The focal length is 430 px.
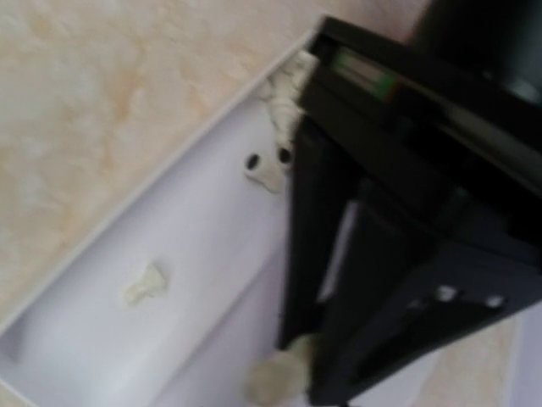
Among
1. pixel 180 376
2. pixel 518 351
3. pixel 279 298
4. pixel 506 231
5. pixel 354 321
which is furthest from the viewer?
pixel 518 351

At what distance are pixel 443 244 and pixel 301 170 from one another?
0.054 m

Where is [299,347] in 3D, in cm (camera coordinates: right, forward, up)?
(1.1, 13.8, -4.7)

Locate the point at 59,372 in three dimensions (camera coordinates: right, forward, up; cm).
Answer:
(-10.8, 20.5, -8.8)

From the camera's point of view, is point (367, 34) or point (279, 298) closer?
point (367, 34)

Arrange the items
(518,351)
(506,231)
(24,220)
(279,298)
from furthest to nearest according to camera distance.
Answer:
(518,351) > (279,298) > (24,220) > (506,231)

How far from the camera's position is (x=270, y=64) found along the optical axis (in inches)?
11.35

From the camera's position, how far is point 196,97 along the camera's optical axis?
25.8cm

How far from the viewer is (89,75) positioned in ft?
0.729

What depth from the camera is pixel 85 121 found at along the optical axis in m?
0.221

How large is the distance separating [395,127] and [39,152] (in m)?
0.189

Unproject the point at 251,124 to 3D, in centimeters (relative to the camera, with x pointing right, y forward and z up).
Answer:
(-1.0, 27.6, 5.1)

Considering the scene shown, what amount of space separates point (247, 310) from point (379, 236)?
20.1cm

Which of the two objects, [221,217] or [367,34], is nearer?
[367,34]

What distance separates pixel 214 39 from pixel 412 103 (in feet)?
0.696

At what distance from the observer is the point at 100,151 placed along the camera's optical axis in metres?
0.225

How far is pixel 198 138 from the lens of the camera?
252mm

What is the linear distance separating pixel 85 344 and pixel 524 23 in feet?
0.756

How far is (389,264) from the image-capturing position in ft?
0.264

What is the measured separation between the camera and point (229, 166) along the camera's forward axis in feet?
0.874

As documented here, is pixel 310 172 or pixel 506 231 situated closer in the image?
pixel 506 231

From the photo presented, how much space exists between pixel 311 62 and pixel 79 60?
0.490 feet

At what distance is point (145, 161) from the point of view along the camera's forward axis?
0.239 meters
